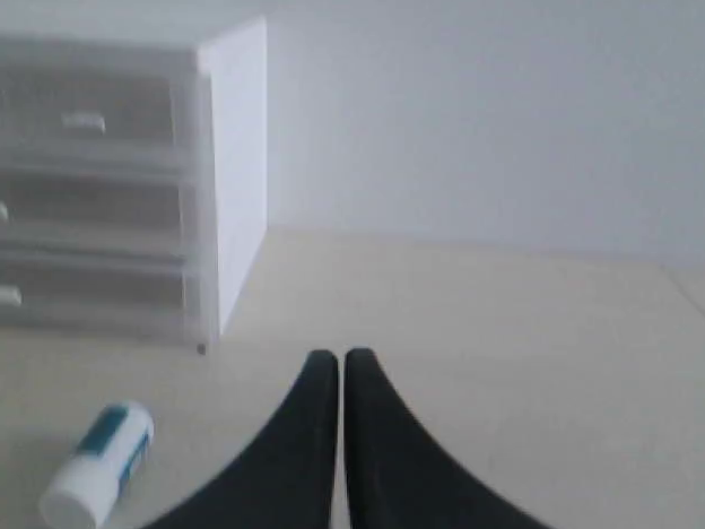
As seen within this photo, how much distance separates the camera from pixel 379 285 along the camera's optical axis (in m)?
0.601

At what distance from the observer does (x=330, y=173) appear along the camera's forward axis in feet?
2.148

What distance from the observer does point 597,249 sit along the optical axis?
68.9 cm

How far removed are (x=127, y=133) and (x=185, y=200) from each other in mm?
64

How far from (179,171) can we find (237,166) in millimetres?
85

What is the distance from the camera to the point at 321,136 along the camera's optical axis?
634 mm

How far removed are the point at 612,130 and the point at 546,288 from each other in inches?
7.50

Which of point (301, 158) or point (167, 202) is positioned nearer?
point (167, 202)

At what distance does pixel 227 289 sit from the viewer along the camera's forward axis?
19.82 inches

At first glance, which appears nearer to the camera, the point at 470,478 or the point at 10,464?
the point at 470,478

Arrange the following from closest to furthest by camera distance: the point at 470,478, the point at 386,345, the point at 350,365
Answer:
the point at 470,478, the point at 350,365, the point at 386,345

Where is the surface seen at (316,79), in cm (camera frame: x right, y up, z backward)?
(-3.9, 20.3, -60.3)

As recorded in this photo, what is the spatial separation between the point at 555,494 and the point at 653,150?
430 mm

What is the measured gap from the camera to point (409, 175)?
0.651 meters

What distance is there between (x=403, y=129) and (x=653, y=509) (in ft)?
1.392

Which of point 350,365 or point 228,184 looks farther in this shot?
point 228,184

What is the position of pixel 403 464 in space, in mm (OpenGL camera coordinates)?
(7, -26, -76)

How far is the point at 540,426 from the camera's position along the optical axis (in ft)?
1.405

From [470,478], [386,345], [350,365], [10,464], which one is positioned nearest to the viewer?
[470,478]

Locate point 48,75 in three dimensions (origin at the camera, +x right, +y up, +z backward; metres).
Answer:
(-0.214, 0.133, -0.388)

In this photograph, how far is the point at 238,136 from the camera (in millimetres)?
494

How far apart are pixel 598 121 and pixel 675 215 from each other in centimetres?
15.7

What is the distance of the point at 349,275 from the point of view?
2.021 feet
